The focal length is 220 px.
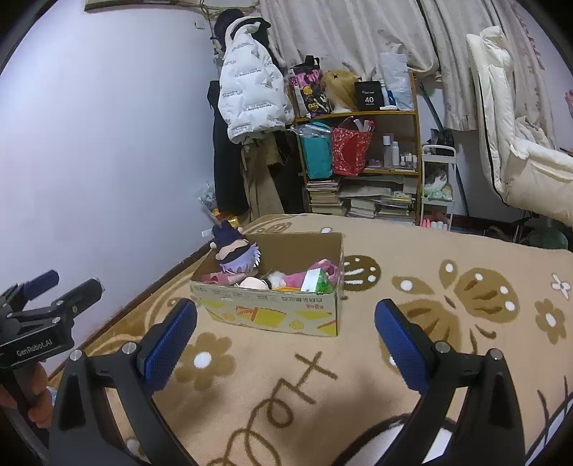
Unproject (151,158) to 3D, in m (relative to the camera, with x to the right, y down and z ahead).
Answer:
(-0.774, -0.458, 1.044)

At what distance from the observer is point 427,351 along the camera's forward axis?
0.205 feet

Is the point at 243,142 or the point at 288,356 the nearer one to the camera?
the point at 288,356

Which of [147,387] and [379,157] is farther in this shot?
[379,157]

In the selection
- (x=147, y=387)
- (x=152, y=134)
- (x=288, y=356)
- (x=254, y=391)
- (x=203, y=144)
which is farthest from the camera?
(x=203, y=144)

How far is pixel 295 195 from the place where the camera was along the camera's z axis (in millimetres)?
1449

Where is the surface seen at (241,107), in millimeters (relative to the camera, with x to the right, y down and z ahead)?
(-210, -617, 899)

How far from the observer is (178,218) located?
126.9cm

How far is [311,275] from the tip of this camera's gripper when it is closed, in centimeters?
19.4

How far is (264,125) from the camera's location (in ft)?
3.03

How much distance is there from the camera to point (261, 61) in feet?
2.88

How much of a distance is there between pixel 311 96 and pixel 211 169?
0.80 meters

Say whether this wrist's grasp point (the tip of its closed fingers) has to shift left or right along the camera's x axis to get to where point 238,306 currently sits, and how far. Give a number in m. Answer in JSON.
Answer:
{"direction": "left", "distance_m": 0.078}

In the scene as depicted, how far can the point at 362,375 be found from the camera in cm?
25.9

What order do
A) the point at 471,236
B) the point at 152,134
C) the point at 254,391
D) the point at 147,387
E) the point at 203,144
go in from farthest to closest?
the point at 203,144 > the point at 152,134 > the point at 471,236 > the point at 254,391 > the point at 147,387

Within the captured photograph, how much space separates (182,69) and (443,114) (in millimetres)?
1672

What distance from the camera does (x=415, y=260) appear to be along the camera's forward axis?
1.442 ft

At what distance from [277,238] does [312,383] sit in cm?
26.5

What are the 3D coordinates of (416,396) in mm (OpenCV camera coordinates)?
(176, 214, 202)

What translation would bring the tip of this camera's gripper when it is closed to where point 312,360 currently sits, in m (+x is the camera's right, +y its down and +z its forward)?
(0.040, 0.151, 0.171)

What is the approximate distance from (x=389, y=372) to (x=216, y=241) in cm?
37.9

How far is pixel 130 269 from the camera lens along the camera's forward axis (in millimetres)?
1038

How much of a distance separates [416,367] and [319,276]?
250 millimetres

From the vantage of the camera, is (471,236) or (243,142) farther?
(243,142)

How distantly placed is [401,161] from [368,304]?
103.9 cm

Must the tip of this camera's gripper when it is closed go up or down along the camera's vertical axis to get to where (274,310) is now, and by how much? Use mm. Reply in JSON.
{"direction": "down", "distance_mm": 74}

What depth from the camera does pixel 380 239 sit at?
0.54 meters
